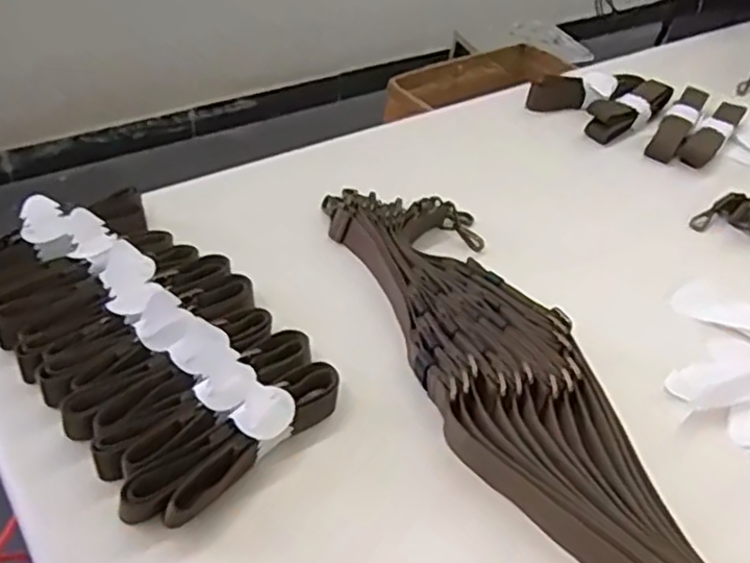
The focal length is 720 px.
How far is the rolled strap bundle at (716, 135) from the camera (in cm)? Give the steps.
Endpoints: (739, 104), (685, 164)
Real size: about 11.5 cm
Size in pixels = sqrt((739 - 685)^2 + (164 - 104)^2) = 81 px
Distance = focal length * real size / size in pixels = 720 * 11.5 / 81 = 102.2 cm
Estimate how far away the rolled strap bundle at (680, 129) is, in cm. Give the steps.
Endpoints: (698, 88), (655, 160)
Real size: about 12.1 cm
Size in pixels = sqrt((698 - 655)^2 + (160 - 88)^2) = 84 px
Distance = focal length * real size / size in pixels = 720 * 12.1 / 84 = 103.7 cm
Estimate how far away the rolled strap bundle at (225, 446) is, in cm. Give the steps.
Endpoints: (122, 521), (331, 365)
Real size: about 20.6 cm
Size in pixels = sqrt((331 - 122)^2 + (521 - 365)^2) = 261 px
Distance = focal length * real size / size in pixels = 720 * 20.6 / 261 = 56.8 cm
